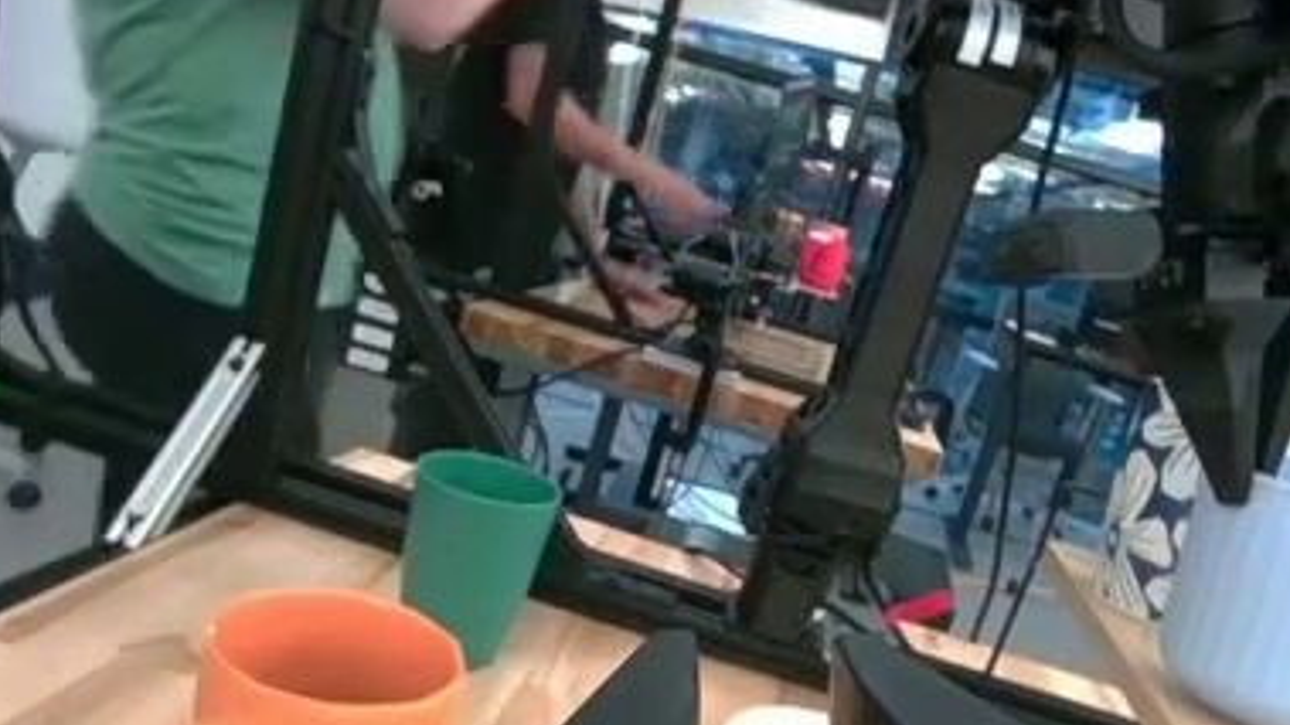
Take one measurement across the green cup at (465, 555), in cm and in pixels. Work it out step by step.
Physical span: about 6.9 cm
Endpoints: (405, 535), (531, 577)
Span in the image = sqrt((531 - 405)^2 + (577 - 535)^2) = 133 px
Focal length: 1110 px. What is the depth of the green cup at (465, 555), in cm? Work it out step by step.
Distance = focal length * physical span / span in the image = 1110 * 6.9 / 133 = 57.6 cm
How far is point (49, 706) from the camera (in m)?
0.459
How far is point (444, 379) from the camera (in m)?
0.693
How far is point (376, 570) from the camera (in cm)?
68.8
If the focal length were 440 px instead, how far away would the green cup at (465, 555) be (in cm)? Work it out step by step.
Distance = focal length * physical span / span in the image = 440 * 6.9 / 133 = 22.8 cm
